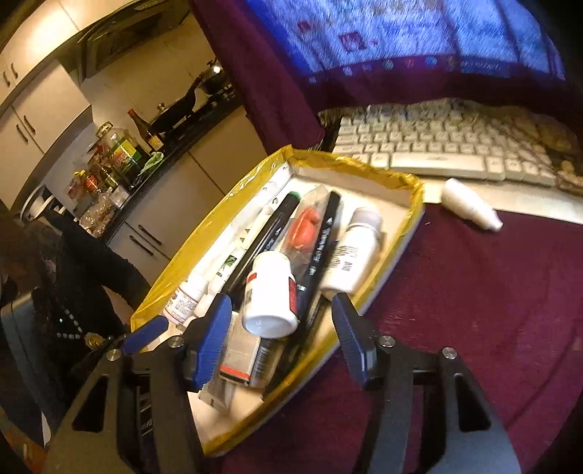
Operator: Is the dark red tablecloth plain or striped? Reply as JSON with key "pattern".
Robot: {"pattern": "plain"}
Operator: distance from camera to the small white bottle @ <470, 208>? Use a full sentence.
Robot: Relative to the camera, the small white bottle @ <470, 208> sits at a depth of 0.14 meters.
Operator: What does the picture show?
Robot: A black gripper is over a yellow-rimmed box of small bottles and pen-like items on a dark red surface, with a keyboard behind it and a kitchen counter in the background.
Operator: Which has more distance from the camera: the white keyboard @ <437, 145> or the spot at <336, 392>? Use a full sentence.
Robot: Between the white keyboard @ <437, 145> and the spot at <336, 392>, the one that lies farther from the camera is the white keyboard @ <437, 145>.
